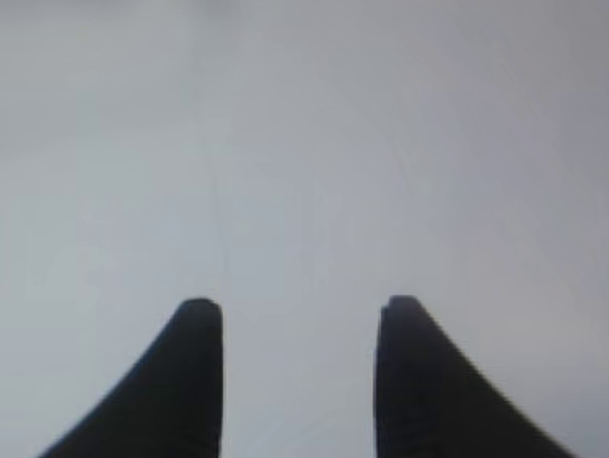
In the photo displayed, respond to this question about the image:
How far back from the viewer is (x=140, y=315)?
0.356 metres

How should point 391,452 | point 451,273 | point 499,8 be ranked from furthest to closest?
1. point 451,273
2. point 499,8
3. point 391,452

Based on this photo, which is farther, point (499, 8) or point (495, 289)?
point (495, 289)

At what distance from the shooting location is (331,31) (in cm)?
32.5

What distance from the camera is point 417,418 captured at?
0.094m

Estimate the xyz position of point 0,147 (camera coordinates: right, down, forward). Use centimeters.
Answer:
(-13.0, -3.5, 33.9)

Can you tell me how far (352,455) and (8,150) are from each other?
0.659 ft

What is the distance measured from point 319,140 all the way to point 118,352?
13.0 centimetres

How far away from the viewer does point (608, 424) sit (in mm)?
365

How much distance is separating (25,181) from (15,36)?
62mm

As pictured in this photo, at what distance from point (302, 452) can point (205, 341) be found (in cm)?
27.9

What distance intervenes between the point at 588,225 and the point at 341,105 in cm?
11.6

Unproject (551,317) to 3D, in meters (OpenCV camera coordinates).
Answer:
(0.105, 0.037, 0.354)

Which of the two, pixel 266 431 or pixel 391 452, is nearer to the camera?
pixel 391 452

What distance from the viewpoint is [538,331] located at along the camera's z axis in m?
0.355

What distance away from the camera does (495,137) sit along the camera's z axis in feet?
1.099

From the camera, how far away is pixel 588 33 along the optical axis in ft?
1.063

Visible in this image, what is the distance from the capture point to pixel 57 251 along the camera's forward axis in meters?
0.350

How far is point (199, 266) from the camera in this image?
35.0 cm

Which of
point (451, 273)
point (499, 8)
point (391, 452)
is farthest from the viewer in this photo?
point (451, 273)

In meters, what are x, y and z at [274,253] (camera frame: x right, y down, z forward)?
(-0.013, 0.010, 0.348)

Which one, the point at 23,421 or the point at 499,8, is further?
the point at 23,421

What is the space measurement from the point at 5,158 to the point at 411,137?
0.173m
